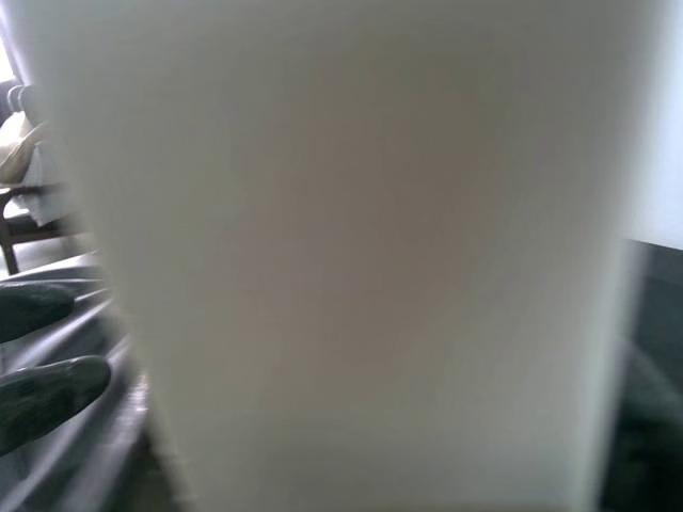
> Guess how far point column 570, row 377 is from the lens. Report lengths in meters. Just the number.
0.056
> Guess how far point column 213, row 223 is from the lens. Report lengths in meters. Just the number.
0.067
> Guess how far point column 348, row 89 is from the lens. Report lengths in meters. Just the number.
0.048
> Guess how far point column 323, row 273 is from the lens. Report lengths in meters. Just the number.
0.054
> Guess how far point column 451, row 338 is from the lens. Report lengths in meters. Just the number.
0.056
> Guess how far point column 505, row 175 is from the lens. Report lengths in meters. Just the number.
0.049
